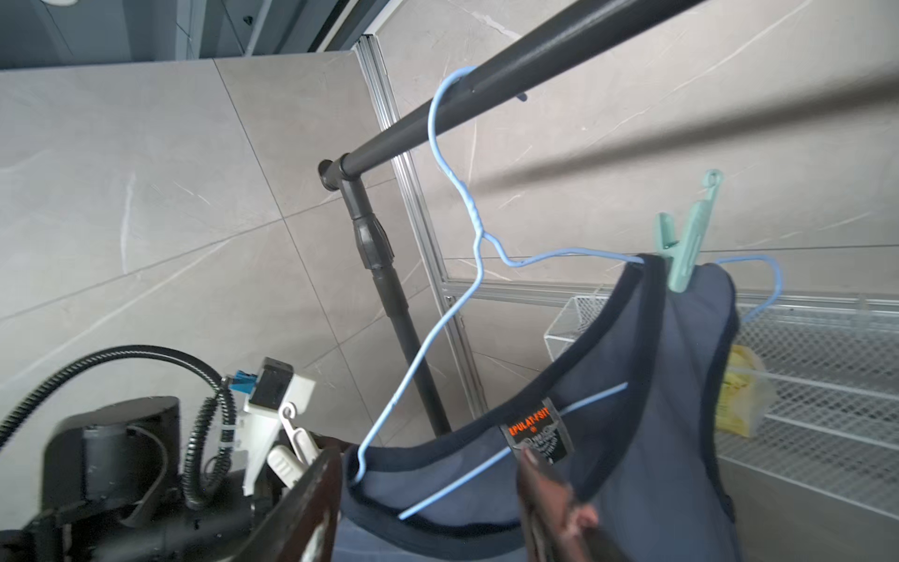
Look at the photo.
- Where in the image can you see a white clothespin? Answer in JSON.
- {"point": [291, 448]}
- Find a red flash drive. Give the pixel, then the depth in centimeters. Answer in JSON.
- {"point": null, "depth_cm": null}
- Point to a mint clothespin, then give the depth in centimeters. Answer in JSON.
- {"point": [689, 244], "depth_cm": 21.3}
